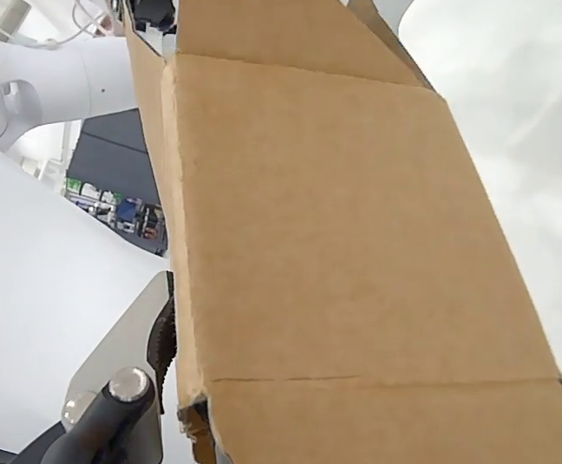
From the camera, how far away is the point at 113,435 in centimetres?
6.9

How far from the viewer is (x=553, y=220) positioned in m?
0.38

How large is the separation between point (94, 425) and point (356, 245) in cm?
6.2

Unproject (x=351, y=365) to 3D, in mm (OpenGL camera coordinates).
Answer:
(11, -23, -70)

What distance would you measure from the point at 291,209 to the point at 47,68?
44.4 centimetres

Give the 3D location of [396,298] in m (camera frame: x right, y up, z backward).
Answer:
(0.022, -0.014, -0.084)

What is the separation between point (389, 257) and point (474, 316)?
0.02m

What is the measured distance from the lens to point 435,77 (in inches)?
22.13

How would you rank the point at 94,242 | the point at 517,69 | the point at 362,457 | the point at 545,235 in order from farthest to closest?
the point at 517,69, the point at 545,235, the point at 94,242, the point at 362,457

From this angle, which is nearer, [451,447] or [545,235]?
[451,447]

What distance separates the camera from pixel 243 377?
61 mm

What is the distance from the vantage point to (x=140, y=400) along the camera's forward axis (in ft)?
0.25

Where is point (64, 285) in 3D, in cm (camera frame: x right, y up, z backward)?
(-16.5, -4.1, -29.0)

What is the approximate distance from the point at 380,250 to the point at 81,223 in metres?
0.32

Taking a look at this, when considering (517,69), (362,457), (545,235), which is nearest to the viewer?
(362,457)

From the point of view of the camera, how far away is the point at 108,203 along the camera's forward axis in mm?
4976

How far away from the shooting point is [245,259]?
7.6 centimetres

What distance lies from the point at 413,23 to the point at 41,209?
55.7 centimetres

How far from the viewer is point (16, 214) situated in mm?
284

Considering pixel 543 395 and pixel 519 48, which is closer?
pixel 543 395

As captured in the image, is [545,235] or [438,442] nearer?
[438,442]

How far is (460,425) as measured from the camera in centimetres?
7.1

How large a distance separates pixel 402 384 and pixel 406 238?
3.2 cm
